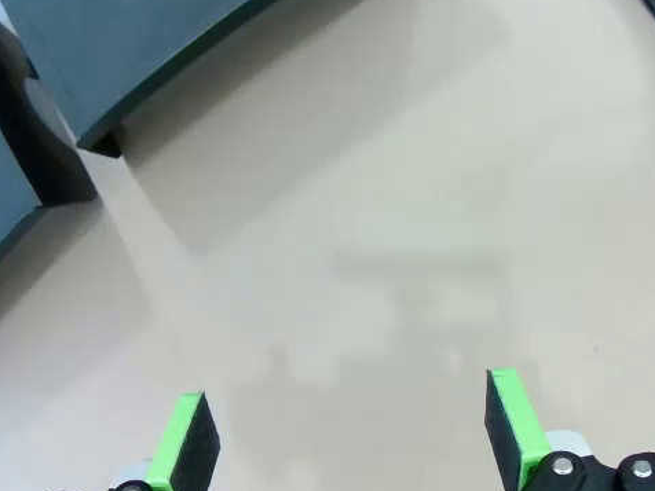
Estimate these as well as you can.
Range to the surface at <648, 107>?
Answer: About 226 mm from the camera.
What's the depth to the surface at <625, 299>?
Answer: Approximately 220 mm.
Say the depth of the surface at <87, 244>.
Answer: Somewhere near 279 mm.
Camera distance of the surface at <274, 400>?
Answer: Close to 248 mm.
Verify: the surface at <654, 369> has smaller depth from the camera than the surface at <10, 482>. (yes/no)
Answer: yes
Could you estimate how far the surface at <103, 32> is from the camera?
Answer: Roughly 210 mm from the viewpoint.
